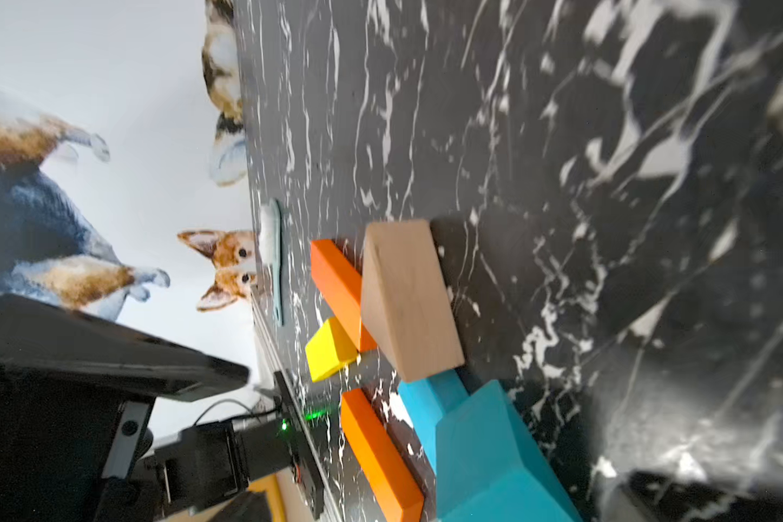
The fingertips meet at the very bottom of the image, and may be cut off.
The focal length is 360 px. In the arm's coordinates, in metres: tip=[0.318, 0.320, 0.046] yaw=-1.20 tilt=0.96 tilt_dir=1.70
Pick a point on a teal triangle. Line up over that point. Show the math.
Teal triangle: at (509, 478)
Spot straight below the gripper: (466, 494)
Error right in the picture ≈ 0.008 m
Error up in the picture ≈ 0.007 m
Picture right, in the arm's axes = (cos(yaw), sin(yaw)) = (cos(-1.20), sin(-1.20)) = (0.362, -0.932)
Picture up, in the arm's axes = (-sin(yaw), cos(yaw)) = (0.932, 0.362)
Move = error right × picture right + error up × picture up = 0.008 × (0.362, -0.932) + 0.007 × (0.932, 0.362) = (0.009, -0.005) m
Target = tip + move = (0.318, 0.320) + (0.009, -0.005) = (0.327, 0.315) m
Distance to move = √(0.009² + (-0.005)²) = 0.010 m
Lined up before moving (within 0.02 m)? 0.010 < 0.02, so yes
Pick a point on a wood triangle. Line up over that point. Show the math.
Wood triangle: at (414, 303)
Spot straight below the gripper: (466, 494)
Error right in the picture ≈ -0.051 m
Error up in the picture ≈ 0.036 m
Picture right, in the arm's axes = (cos(yaw), sin(yaw)) = (cos(-1.20), sin(-1.20)) = (0.362, -0.932)
Picture up, in the arm's axes = (-sin(yaw), cos(yaw)) = (0.932, 0.362)
Move = error right × picture right + error up × picture up = -0.051 × (0.362, -0.932) + 0.036 × (0.932, 0.362) = (0.015, 0.061) m
Target = tip + move = (0.318, 0.320) + (0.015, 0.061) = (0.333, 0.381) m
Distance to move = √(0.015² + 0.061²) = 0.063 m
Lined up before moving (within 0.02 m)? 0.063 ≥ 0.02, so no
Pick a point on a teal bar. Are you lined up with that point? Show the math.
Teal bar: at (426, 409)
Spot straight below the gripper: (466, 494)
Error right in the picture ≈ -0.048 m
Error up in the picture ≈ -0.005 m (measured parallel to the ground, though from here the point appears above the landing spot)
Picture right, in the arm's axes = (cos(yaw), sin(yaw)) = (cos(-1.20), sin(-1.20)) = (0.362, -0.932)
Picture up, in the arm's axes = (-sin(yaw), cos(yaw)) = (0.932, 0.362)
Move = error right × picture right + error up × picture up = -0.048 × (0.362, -0.932) + (-0.005) × (0.932, 0.362) = (-0.022, 0.043) m
Target = tip + move = (0.318, 0.320) + (-0.022, 0.043) = (0.296, 0.363) m
Distance to move = √((-0.022)² + 0.043²) = 0.048 m
Lined up (within 0.02 m)? 0.048 ≥ 0.02, so no
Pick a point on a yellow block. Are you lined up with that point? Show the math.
Yellow block: at (328, 348)
Spot straight below the gripper: (466, 494)
Error right in the picture ≈ -0.175 m
Error up in the picture ≈ -0.022 m (measured parallel to the ground, though from here the point appears above the landing spot)
Picture right, in the arm's axes = (cos(yaw), sin(yaw)) = (cos(-1.20), sin(-1.20)) = (0.362, -0.932)
Picture up, in the arm's axes = (-sin(yaw), cos(yaw)) = (0.932, 0.362)
Move = error right × picture right + error up × picture up = -0.175 × (0.362, -0.932) + (-0.022) × (0.932, 0.362) = (-0.084, 0.155) m
Target = tip + move = (0.318, 0.320) + (-0.084, 0.155) = (0.234, 0.475) m
Distance to move = √((-0.084)² + 0.155²) = 0.176 m
Lined up (within 0.02 m)? 0.176 ≥ 0.02, so no
